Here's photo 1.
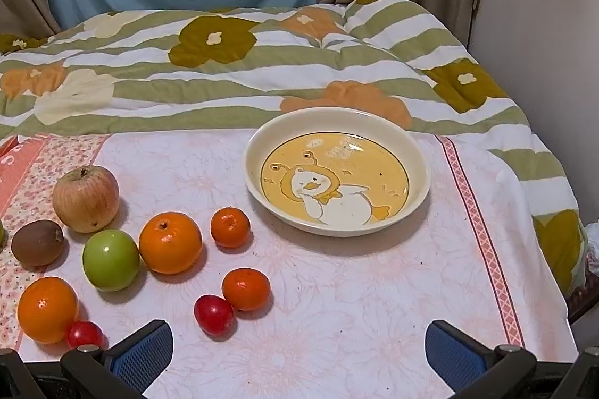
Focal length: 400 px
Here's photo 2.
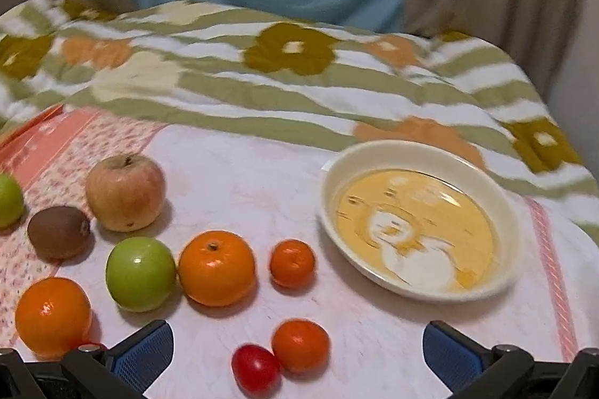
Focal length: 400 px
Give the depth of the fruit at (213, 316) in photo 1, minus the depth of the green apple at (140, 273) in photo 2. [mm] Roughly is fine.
45 mm
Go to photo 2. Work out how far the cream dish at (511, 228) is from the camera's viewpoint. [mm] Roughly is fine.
344 mm
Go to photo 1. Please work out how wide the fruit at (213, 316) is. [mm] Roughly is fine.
37 mm
